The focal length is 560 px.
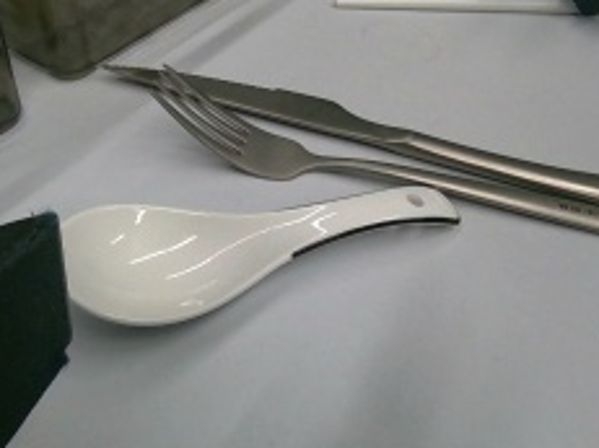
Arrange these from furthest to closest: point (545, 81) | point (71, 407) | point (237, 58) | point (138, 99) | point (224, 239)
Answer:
point (545, 81) > point (237, 58) > point (138, 99) > point (224, 239) > point (71, 407)

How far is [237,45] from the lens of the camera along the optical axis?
25.7 centimetres

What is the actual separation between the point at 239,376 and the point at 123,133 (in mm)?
106

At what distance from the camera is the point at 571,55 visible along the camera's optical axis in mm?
293

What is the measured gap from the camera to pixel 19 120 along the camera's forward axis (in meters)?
0.206

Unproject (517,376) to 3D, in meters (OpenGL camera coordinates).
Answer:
(0.062, -0.044, -0.164)

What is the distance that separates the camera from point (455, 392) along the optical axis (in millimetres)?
159

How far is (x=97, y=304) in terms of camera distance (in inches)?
5.84

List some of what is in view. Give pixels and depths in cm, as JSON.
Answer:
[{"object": "white spoon", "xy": [234, 257], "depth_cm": 17.4}]

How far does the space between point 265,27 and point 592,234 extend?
6.76 inches

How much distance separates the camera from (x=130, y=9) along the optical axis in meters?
0.231

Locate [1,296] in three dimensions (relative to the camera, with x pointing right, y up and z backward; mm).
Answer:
(-37, -9, -69)

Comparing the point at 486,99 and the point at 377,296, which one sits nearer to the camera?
the point at 377,296

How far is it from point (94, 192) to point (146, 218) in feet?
0.110

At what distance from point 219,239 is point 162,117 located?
69 mm

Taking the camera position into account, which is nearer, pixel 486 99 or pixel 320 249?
pixel 320 249

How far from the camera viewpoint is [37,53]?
0.221 m

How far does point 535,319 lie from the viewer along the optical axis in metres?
0.178
